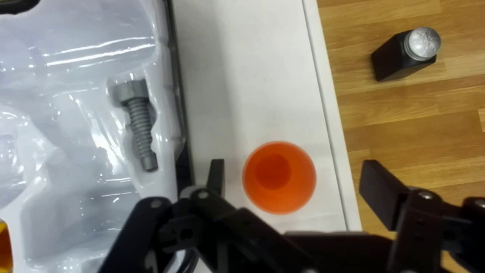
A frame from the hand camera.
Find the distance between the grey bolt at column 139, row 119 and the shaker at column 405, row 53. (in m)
0.247
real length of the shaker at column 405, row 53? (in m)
0.069
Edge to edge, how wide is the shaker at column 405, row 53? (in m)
0.043
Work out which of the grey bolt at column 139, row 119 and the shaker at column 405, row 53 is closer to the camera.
grey bolt
